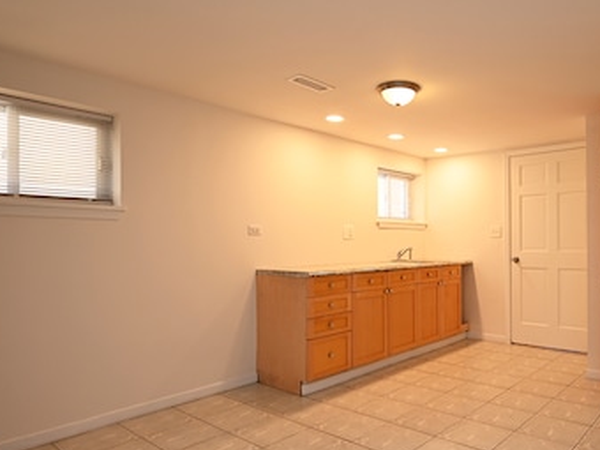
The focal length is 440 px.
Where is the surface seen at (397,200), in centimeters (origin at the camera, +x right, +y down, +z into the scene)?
(133, -32, 569)

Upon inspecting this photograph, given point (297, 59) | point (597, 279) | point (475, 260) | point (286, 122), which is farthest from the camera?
point (475, 260)

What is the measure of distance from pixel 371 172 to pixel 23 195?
316 cm

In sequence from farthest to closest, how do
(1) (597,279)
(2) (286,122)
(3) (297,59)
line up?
(2) (286,122), (1) (597,279), (3) (297,59)

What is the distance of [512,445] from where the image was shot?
7.78 feet

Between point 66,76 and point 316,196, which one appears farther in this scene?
point 316,196

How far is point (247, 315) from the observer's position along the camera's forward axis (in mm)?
4037

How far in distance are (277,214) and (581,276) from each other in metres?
3.24

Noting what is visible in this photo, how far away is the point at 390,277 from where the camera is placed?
4232 millimetres

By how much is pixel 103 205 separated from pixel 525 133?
3764mm

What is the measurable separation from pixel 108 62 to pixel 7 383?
6.68 feet

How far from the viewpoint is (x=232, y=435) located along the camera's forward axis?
2.96m

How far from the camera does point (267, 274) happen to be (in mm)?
3978

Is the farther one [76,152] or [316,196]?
[316,196]

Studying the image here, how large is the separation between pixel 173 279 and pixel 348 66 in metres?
2.06

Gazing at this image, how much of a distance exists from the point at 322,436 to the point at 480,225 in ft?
11.2

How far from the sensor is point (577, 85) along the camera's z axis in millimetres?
2882

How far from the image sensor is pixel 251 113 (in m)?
4.08

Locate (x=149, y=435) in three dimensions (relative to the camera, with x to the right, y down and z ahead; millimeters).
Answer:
(-926, 1367, 3085)

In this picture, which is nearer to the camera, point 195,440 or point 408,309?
point 195,440

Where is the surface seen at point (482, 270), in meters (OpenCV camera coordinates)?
(2.27, 0.57, 5.08)

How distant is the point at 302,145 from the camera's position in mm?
4459

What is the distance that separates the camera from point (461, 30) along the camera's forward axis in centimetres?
228
